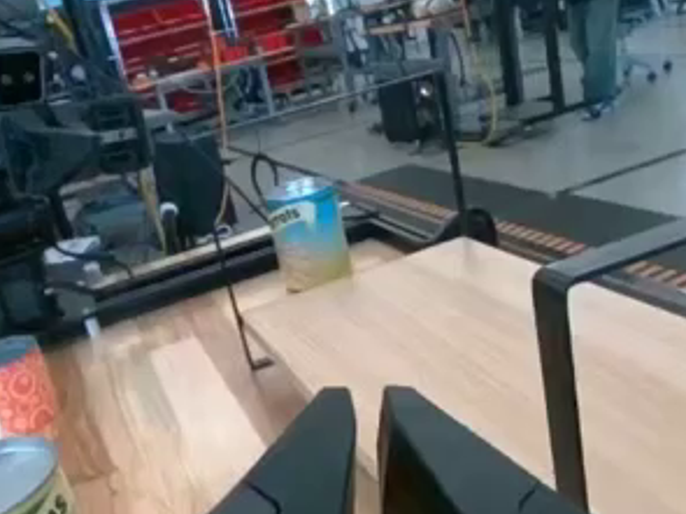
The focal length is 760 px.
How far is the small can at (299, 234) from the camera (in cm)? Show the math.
True size ≈ 6.3 cm
Edges: (275, 240), (343, 224)
Apparent size = √((343 - 275)² + (240 - 224)²) = 70 px
Depth = focal length × true size / apparent size = 760 × 6.3 / 70 = 68.4 cm
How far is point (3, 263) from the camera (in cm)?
71.6
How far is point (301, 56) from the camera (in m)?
4.62
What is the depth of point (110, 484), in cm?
48.0
